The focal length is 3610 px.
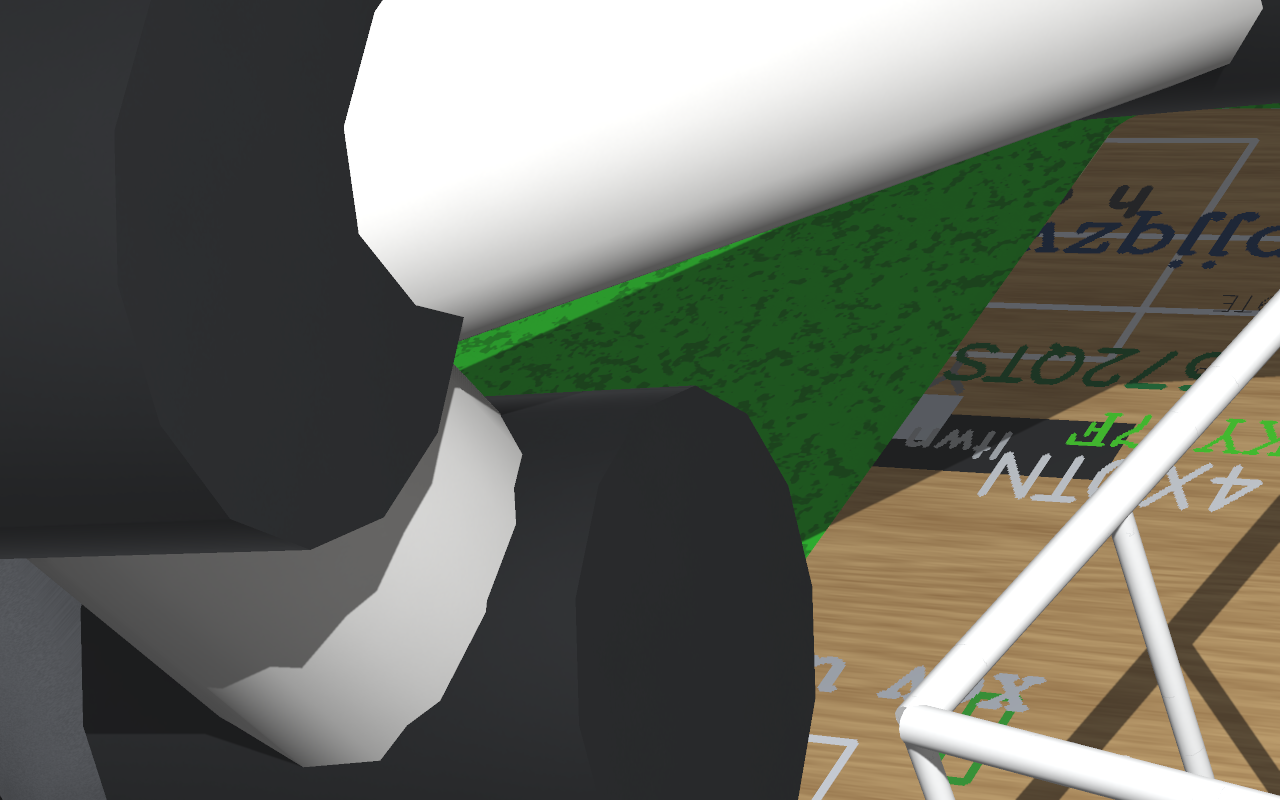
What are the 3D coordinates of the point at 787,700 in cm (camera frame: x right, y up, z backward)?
(3.0, -6.1, -73.6)

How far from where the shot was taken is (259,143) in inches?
22.63

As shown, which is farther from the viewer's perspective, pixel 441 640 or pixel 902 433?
pixel 902 433

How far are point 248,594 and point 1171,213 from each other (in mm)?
510

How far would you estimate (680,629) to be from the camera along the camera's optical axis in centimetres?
69.6

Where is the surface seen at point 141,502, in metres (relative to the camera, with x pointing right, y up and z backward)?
(-0.078, -0.016, -0.566)

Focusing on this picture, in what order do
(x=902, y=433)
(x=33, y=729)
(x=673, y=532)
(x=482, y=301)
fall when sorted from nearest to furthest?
(x=482, y=301)
(x=673, y=532)
(x=33, y=729)
(x=902, y=433)

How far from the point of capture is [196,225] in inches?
21.98

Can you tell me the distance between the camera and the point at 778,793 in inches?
28.75

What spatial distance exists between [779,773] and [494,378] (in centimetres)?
41.9

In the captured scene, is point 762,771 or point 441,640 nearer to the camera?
point 441,640

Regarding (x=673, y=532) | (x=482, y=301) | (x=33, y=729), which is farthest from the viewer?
(x=33, y=729)

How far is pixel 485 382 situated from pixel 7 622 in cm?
25.3

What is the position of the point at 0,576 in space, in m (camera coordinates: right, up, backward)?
(-0.161, -0.045, -0.911)

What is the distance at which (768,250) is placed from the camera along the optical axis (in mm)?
1146

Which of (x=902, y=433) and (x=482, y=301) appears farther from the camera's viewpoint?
(x=902, y=433)

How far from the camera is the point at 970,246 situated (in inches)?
43.63

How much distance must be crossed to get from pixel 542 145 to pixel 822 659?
361 millimetres

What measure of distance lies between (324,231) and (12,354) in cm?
6.1

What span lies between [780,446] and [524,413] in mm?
356

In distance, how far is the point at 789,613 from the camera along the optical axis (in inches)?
29.08

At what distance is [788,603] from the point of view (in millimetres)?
738

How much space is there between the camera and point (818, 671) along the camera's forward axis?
37.40 inches
